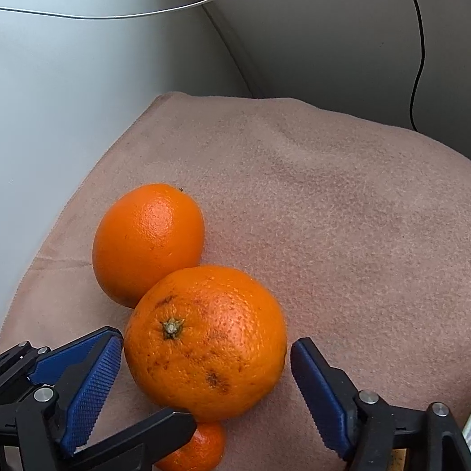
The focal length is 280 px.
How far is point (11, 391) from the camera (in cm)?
10.8
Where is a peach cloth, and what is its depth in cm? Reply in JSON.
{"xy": [397, 254], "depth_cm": 11.6}
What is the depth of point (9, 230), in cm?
23.5
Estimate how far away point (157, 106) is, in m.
0.279
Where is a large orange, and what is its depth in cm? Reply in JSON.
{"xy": [150, 234], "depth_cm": 13.7}
